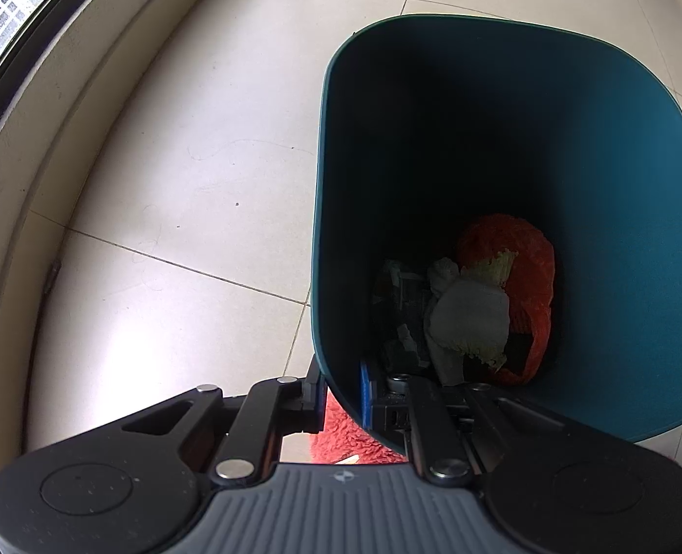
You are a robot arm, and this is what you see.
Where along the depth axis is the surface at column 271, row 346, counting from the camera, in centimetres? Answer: That's 41.4 centimetres.
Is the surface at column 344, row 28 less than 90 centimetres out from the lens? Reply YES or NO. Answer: YES
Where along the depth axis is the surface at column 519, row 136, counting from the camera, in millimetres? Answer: That's 229 millimetres.
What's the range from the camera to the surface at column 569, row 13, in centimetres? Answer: Looks like 49.1 centimetres.
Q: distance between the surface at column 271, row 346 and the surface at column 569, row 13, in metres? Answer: ~0.844 metres
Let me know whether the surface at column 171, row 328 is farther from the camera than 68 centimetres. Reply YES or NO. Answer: NO
